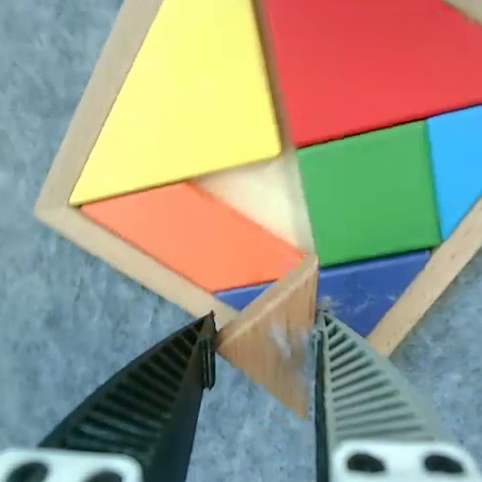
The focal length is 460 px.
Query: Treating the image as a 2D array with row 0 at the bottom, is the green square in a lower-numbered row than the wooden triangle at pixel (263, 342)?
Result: no
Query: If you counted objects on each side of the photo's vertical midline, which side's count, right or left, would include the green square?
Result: right
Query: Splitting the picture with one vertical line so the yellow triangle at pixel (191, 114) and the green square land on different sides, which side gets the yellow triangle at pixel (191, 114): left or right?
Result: left
